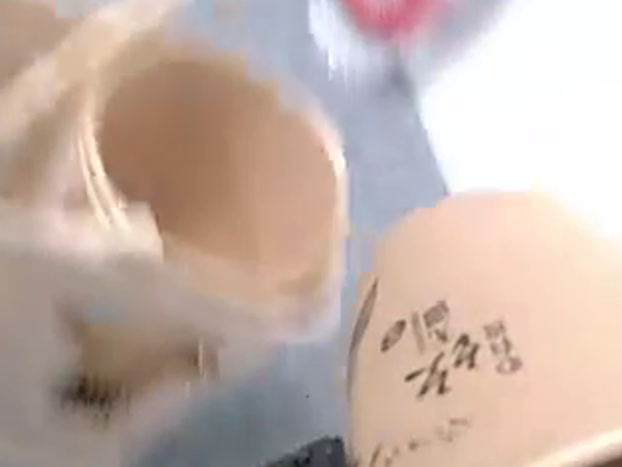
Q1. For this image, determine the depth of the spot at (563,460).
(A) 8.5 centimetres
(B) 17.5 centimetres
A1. A

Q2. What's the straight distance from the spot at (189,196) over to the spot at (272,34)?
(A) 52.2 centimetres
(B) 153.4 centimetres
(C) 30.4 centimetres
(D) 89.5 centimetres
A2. C

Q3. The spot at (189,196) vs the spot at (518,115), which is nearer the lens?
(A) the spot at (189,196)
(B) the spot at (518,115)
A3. A

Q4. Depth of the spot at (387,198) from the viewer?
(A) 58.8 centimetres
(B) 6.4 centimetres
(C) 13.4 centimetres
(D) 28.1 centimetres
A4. A

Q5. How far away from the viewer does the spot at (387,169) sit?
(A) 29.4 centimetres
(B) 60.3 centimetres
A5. B

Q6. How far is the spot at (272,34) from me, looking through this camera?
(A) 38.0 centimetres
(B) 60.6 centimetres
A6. B

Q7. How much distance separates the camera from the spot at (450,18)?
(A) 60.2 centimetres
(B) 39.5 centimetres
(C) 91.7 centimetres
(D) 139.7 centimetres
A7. A

